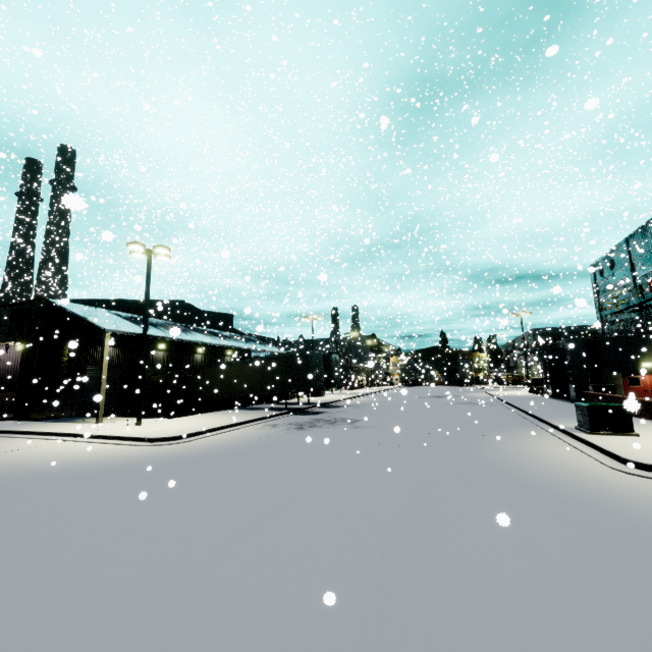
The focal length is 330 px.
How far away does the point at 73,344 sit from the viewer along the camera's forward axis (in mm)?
4176

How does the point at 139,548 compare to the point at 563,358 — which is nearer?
the point at 139,548

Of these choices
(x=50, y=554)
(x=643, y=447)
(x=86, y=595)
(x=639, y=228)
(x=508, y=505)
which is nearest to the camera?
(x=86, y=595)

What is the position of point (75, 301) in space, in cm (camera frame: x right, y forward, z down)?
(-1810, 2359, -181)

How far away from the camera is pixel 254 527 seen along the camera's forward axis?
18.9ft

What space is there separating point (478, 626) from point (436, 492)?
4056mm

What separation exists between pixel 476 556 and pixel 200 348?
33972 millimetres

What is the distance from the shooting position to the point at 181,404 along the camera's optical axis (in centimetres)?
2720

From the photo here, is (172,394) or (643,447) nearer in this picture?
(643,447)

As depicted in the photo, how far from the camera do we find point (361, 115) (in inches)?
374

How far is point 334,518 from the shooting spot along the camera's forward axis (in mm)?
6082

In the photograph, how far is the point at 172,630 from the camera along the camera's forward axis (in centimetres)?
343

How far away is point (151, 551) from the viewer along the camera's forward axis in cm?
501

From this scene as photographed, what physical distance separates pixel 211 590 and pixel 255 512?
2366mm

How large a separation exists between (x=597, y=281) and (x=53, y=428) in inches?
2033

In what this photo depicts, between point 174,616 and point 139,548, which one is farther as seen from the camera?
point 139,548

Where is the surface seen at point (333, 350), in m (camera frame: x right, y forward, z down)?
(1.68, 71.69, 5.49)

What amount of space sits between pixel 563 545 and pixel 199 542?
18.6ft

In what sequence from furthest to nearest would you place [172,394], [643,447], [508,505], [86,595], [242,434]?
[172,394] → [242,434] → [643,447] → [508,505] → [86,595]

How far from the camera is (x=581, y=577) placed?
418 centimetres

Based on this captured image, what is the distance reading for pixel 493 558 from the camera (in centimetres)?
462

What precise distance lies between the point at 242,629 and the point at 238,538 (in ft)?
6.70

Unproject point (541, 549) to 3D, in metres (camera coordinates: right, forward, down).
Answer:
(3.20, 4.84, 3.32)
